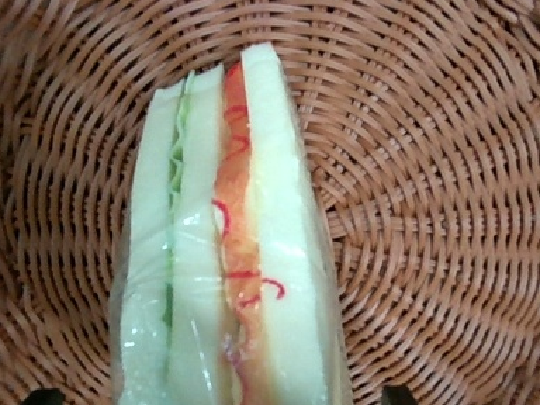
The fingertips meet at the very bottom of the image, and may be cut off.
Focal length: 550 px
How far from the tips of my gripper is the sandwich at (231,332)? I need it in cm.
4.6 centimetres

